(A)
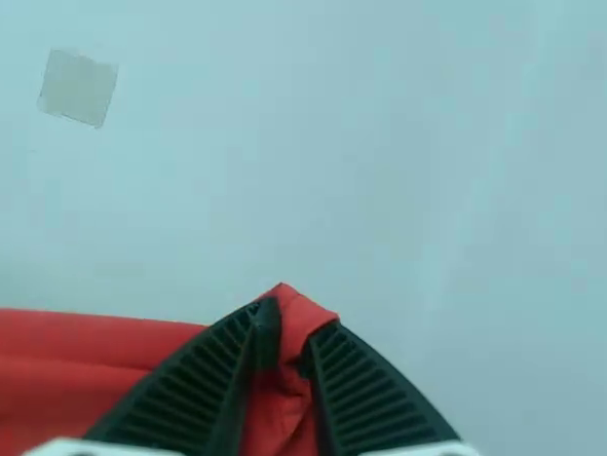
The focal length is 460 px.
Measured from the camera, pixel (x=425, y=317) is 508 mm away.
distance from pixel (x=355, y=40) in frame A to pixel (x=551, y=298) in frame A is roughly 351 mm
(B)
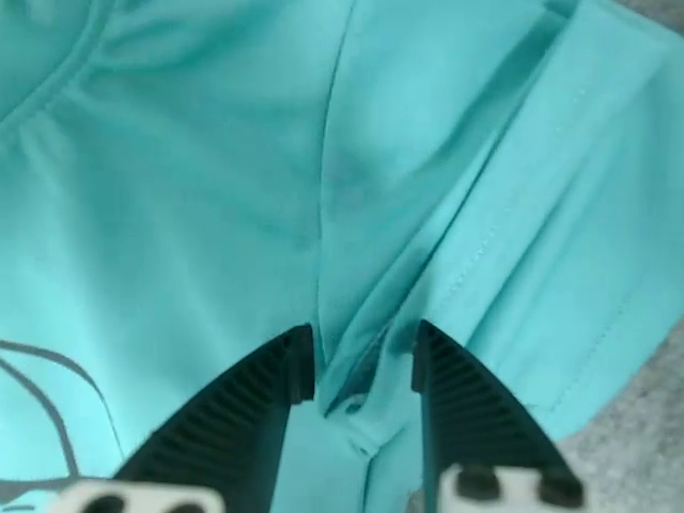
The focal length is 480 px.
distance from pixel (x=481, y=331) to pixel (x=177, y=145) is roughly 94 mm
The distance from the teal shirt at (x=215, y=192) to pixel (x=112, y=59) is 38 mm.
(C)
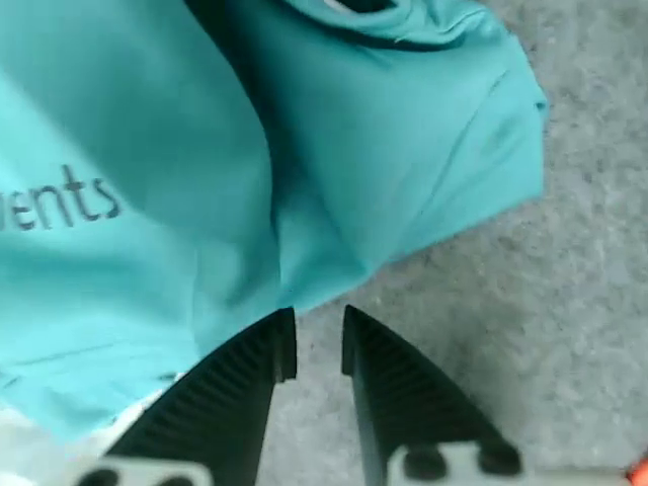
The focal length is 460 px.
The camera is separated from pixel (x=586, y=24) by 152 mm.
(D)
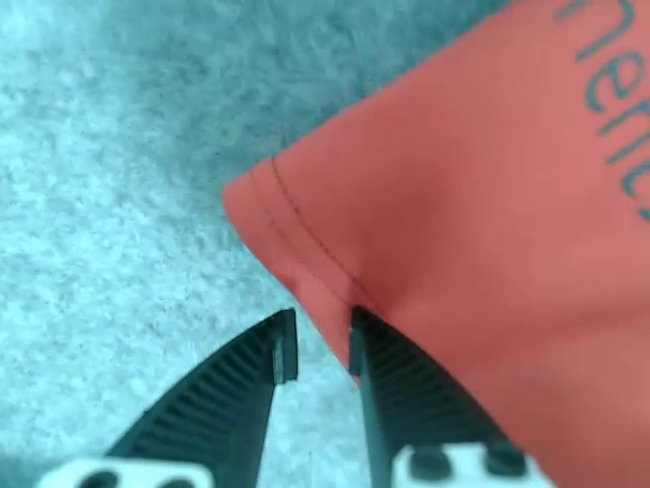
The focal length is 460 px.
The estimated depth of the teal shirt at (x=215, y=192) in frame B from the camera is 124 mm.
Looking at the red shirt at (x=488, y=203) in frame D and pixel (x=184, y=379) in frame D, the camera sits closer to pixel (x=184, y=379) in frame D.
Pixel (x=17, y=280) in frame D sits 140 mm from the camera.
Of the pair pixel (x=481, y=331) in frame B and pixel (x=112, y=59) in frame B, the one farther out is pixel (x=481, y=331) in frame B.
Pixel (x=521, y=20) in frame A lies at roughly 479 mm from the camera.
